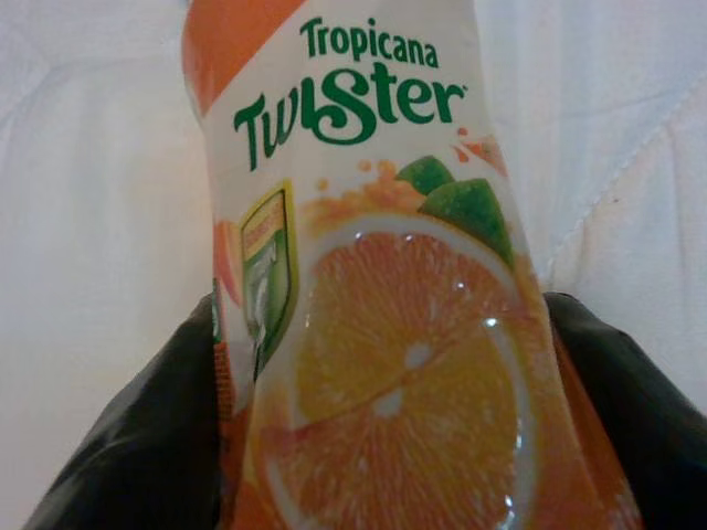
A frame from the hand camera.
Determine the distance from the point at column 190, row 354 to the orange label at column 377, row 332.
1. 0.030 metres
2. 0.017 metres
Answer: 1.
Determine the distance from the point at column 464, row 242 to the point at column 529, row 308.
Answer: 0.014 metres
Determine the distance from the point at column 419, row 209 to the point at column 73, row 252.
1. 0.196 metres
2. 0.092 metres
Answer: 2.
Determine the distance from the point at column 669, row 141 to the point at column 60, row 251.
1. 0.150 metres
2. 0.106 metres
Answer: 1.
